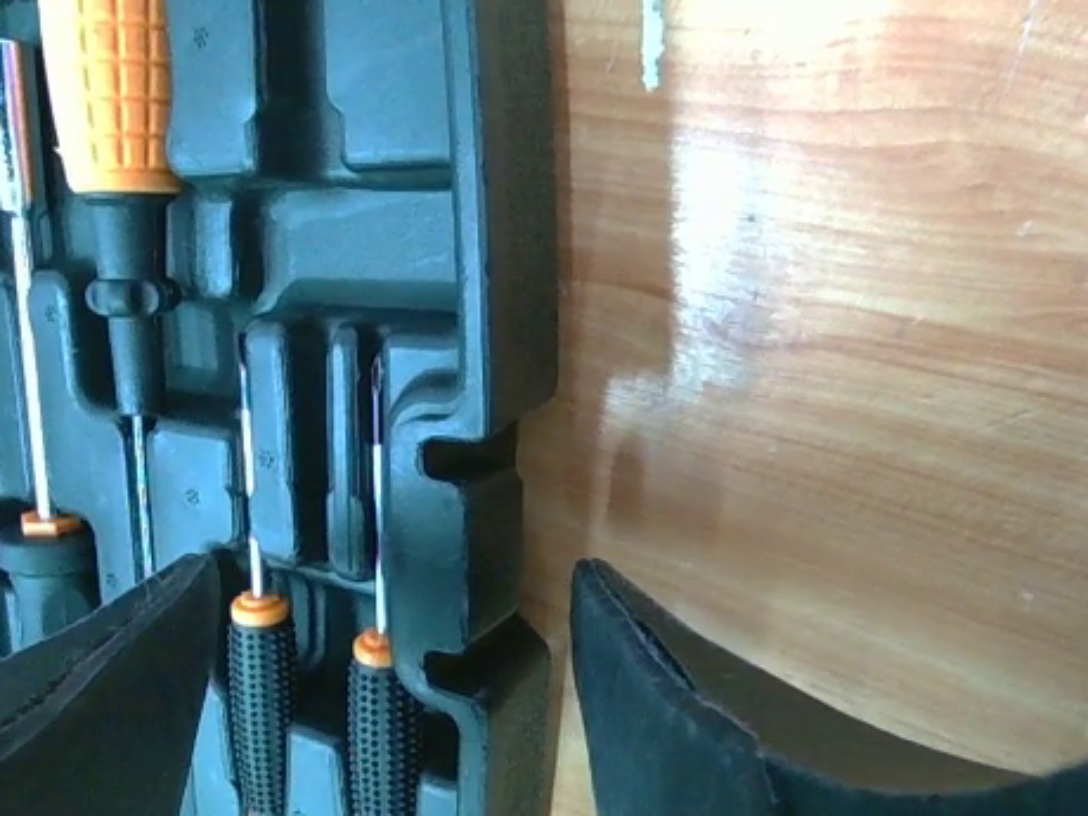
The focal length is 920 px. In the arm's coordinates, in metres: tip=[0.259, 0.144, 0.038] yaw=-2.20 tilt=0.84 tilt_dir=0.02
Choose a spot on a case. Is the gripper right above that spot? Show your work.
Case: pixel (360, 145)
Spot straight below the gripper: (391, 580)
Error right in the picture ≈ -0.006 m
Error up in the picture ≈ 0.067 m
Picture right, in the arm's axes = (cos(yaw), sin(yaw)) = (cos(-2.20), sin(-2.20)) = (-0.589, -0.808)
Picture up, in the arm's axes = (-sin(yaw), cos(yaw)) = (0.808, -0.589)
Move = error right × picture right + error up × picture up = -0.006 × (-0.589, -0.808) + 0.067 × (0.808, -0.589) = (0.058, -0.035) m
Target = tip + move = (0.259, 0.144) + (0.058, -0.035) = (0.317, 0.109) m
Length of the move = √(0.058² + (-0.035)²) = 0.068 m
Lined up (within 0.02 m)? 0.068 ≥ 0.02, so no
